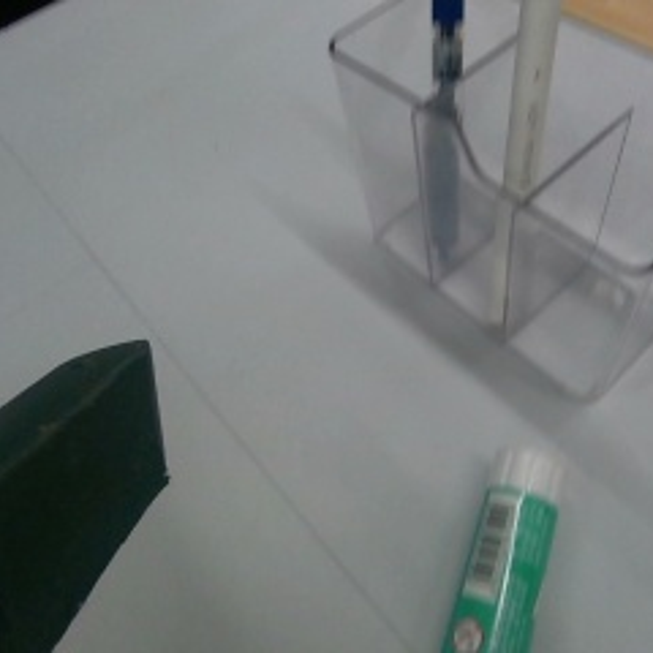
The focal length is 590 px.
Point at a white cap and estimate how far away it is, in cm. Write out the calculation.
Location: (526, 466)
Edges: (495, 459), (558, 479)
Span in pixels = √((558 − 495)² + (479 − 459)²) = 66 px
True span ≈ 2.1 cm
Distance = focal length × true span / span in pixels = 590 × 2.1 / 66 = 18.8 cm
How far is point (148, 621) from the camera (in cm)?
20.4
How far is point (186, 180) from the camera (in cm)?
31.9
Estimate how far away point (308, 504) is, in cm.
22.0
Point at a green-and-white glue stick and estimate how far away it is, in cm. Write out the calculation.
Location: (491, 621)
Edges: (471, 544), (544, 565)
Span in pixels = √((544 − 471)² + (565 − 544)²) = 76 px
True span ≈ 2.3 cm
Distance = focal length × true span / span in pixels = 590 × 2.3 / 76 = 17.9 cm
